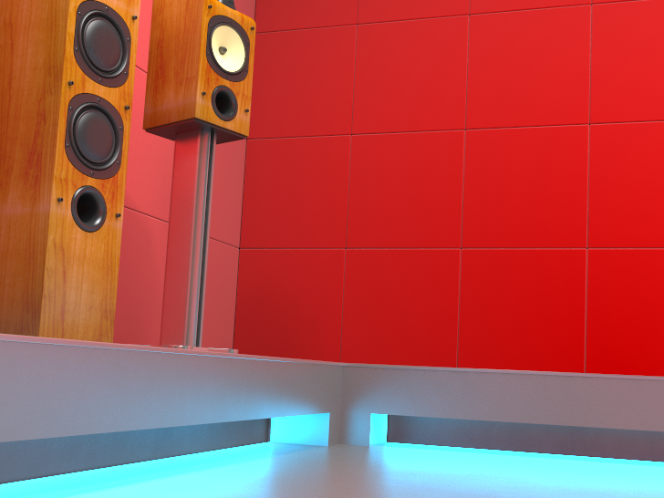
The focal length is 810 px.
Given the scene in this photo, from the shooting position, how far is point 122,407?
56.5 inches

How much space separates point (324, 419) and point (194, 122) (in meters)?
0.94

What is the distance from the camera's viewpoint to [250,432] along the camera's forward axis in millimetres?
2372

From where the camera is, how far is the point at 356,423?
250 cm

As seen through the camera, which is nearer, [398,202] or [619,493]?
[619,493]

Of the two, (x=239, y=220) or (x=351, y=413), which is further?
(x=239, y=220)

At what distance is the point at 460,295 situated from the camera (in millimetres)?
3260

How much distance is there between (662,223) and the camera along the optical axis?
120 inches

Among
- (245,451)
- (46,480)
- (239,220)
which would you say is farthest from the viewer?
(239,220)

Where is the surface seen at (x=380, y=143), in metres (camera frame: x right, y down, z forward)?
(0.21, -0.45, 3.48)

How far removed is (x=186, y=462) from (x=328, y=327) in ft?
5.32

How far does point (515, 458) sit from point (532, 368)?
0.88m

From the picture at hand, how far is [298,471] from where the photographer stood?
178 centimetres

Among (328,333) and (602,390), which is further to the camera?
(328,333)

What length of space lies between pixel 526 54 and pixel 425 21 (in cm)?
47

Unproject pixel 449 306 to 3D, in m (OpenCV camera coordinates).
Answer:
(0.48, 0.24, 3.27)

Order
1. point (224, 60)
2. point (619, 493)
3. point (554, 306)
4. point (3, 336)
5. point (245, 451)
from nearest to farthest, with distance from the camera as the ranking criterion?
point (3, 336), point (619, 493), point (245, 451), point (224, 60), point (554, 306)

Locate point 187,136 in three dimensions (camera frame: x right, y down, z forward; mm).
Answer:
(-414, -322, 2365)

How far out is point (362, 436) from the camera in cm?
248

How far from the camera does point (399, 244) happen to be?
3383 millimetres

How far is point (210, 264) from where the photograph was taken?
3.38m

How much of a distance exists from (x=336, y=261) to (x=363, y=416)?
1.08 m

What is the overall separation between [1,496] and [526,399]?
1.51m
